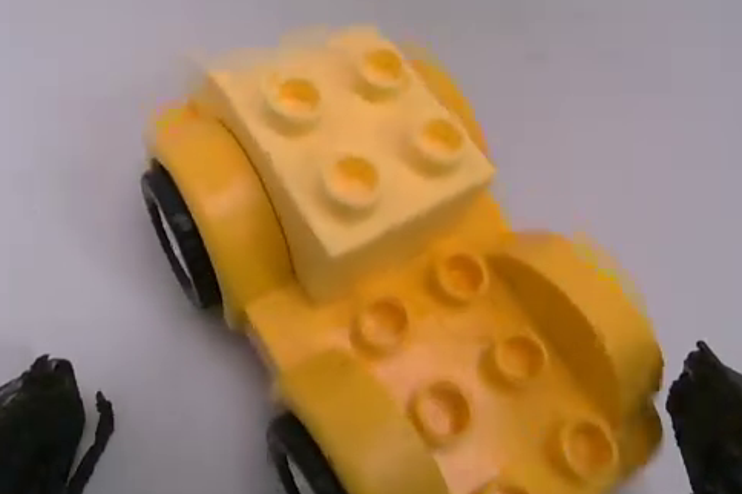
Is the paler yellow block at a distance of less than 0.9 in from the tips of the gripper fingers? Return a boolean.
False
